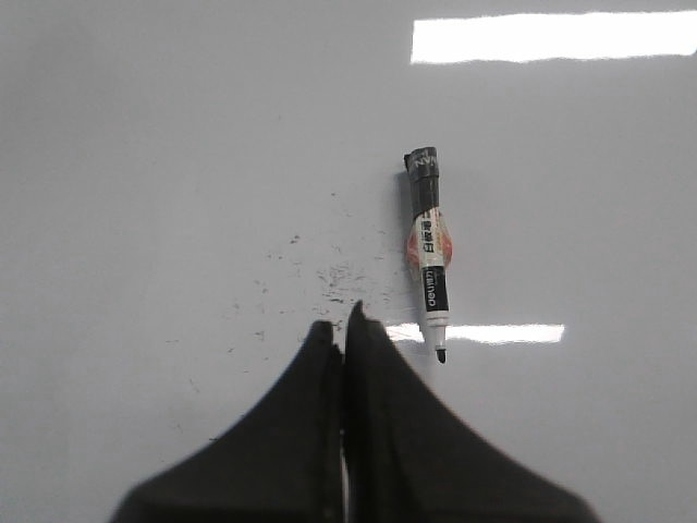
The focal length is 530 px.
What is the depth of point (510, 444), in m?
0.33
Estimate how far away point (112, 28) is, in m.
0.40
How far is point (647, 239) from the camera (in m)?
0.36
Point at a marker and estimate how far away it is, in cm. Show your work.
Pixel: (429, 245)
Opposite edges: (426, 147), (432, 347)
Span in pixels = √((432 − 426)² + (347 − 147)²) = 200 px
Real span ≈ 12.9 cm
Depth = focal length × real span / span in pixels = 530 × 12.9 / 200 = 34.2 cm
